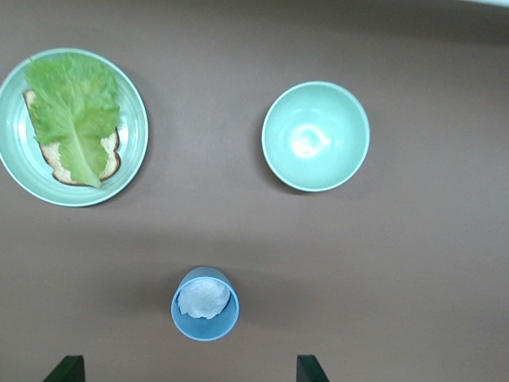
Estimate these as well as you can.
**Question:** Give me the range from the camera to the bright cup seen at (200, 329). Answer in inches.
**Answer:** 17.9

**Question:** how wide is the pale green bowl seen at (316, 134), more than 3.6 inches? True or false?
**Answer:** True

